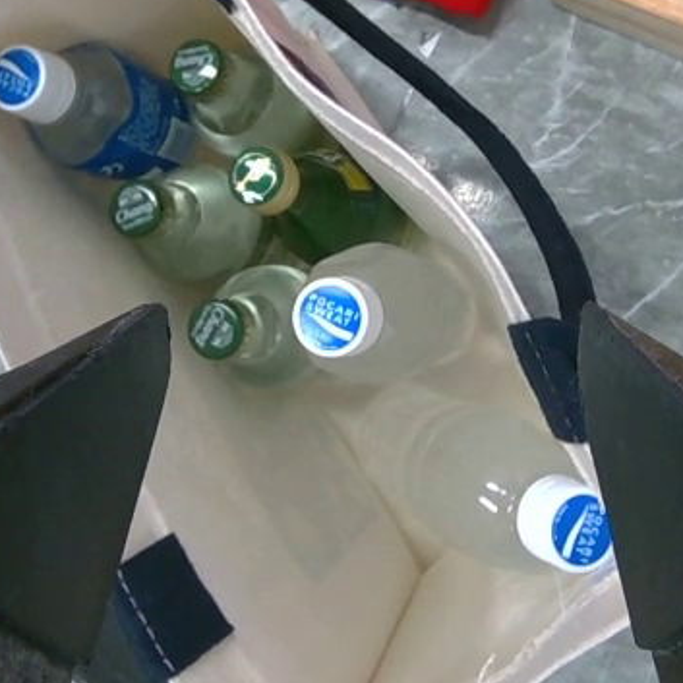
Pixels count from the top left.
(1) What is the longest dimension of the blue-labelled bottle at <99, 113>? Tell me briefly.
Solution: close to 10.3 centimetres
(2) Checking: how far is the boxy beige canvas bag at <339, 606> from my camera right now? Tell me briefly.
Solution: About 33.0 centimetres.
(3) need width of the blue-labelled bottle at <99, 113>
Tell me briefly.
Solution: 5.8 centimetres wide.
